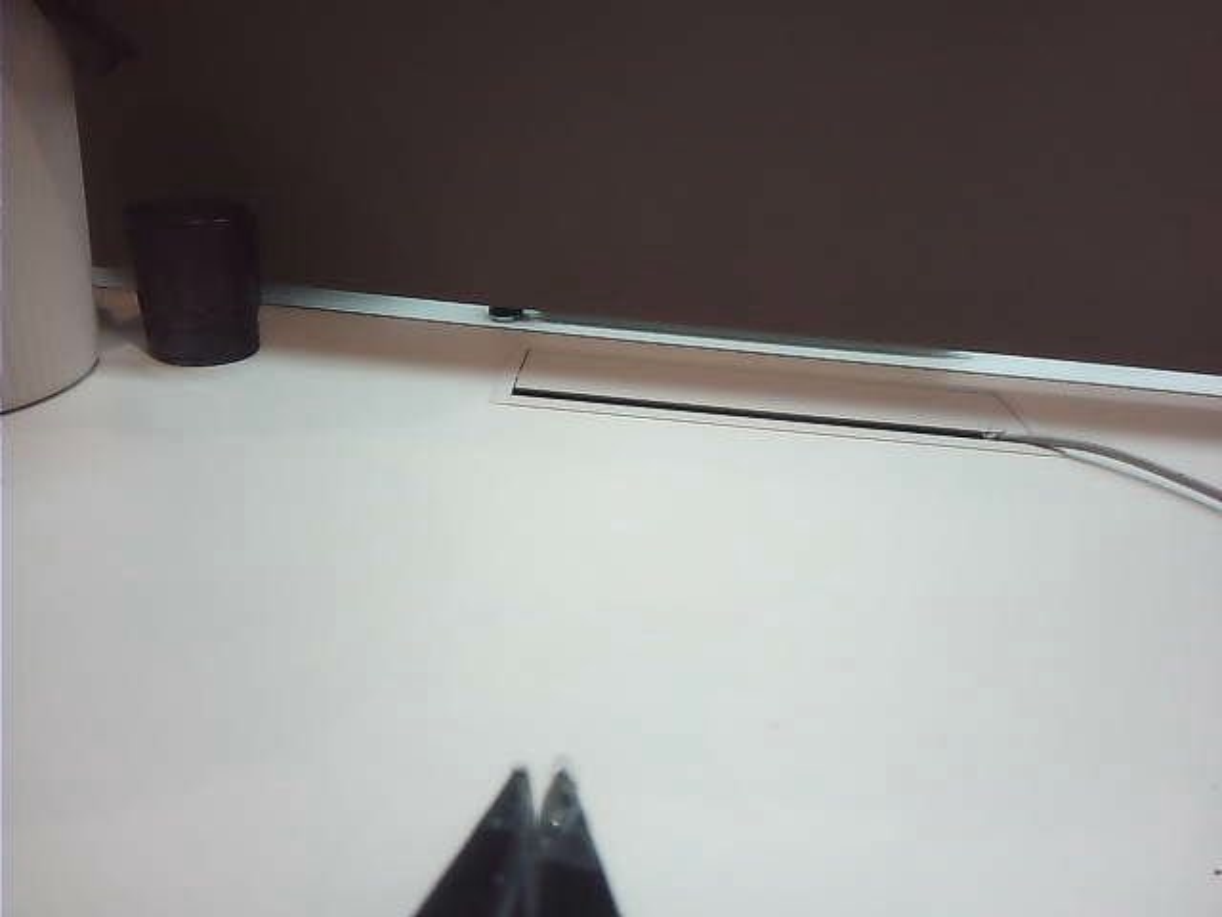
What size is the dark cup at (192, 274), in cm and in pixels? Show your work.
Physical size: about 11.0 cm
Endpoints: (189, 202), (197, 366)
Size in pixels = sqrt((197 - 189)^2 + (366 - 202)^2) = 164 px
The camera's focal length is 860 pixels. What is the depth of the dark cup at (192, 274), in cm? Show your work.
Depth = focal length * physical size / size in pixels = 860 * 11.0 / 164 = 57.7 cm
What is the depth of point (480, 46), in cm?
61.0
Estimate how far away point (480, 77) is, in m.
0.62
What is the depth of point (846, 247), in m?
0.67
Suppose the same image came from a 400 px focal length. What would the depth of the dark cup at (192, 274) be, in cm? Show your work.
Depth = focal length * physical size / size in pixels = 400 * 11.0 / 164 = 26.8 cm
